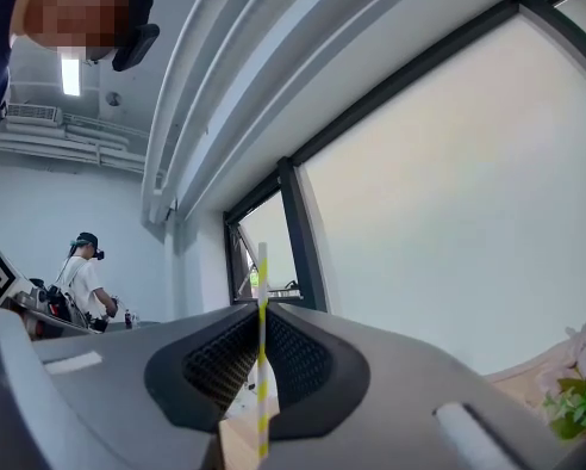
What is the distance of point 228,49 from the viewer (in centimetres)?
53.1

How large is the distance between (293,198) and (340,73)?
67.7cm

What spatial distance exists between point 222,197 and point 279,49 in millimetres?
1154

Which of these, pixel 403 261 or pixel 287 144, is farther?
pixel 287 144

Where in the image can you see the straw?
(262, 356)

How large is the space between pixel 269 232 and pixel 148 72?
228.1 centimetres

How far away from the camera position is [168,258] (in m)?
1.78

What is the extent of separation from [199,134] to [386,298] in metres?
1.38

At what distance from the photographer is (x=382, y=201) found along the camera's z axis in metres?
0.78

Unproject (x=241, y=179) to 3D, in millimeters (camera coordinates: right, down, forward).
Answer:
(-377, -408, 1248)

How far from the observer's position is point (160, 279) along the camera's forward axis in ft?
6.41

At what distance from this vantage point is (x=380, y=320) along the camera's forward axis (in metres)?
0.77

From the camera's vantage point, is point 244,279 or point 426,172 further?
point 244,279

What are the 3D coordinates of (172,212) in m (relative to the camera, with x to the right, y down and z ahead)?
(-1.486, -0.251, 1.914)

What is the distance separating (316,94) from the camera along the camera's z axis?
0.70m

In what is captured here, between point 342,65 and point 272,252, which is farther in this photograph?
point 272,252

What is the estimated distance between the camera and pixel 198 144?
1.03 m

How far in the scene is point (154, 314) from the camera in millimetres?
1784
